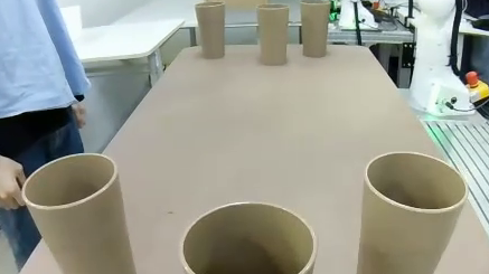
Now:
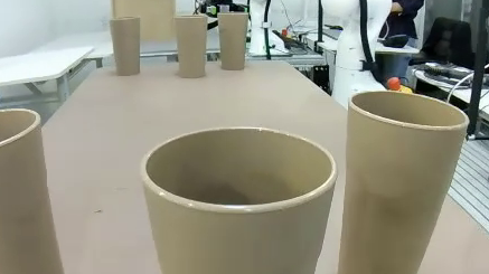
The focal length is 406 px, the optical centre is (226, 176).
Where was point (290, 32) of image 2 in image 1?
[382, 4]
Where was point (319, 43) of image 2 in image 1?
[409, 19]
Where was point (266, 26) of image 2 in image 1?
[356, 0]
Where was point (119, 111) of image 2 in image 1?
[200, 103]
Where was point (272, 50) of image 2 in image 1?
[362, 25]
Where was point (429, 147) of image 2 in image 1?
[421, 224]
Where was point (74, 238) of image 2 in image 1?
[148, 238]
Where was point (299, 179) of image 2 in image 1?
[301, 249]
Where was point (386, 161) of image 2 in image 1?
[386, 229]
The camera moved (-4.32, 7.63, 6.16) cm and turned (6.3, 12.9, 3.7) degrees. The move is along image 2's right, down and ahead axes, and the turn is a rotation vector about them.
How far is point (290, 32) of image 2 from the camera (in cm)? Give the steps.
Same point in image 1: (382, 4)
Lens distortion: too large to triangulate
Depth by eye ≈ 273.0 cm
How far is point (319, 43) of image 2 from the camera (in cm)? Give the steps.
Same point in image 1: (409, 19)
Lens distortion: too large to triangulate
Depth by eye ≈ 235.7 cm
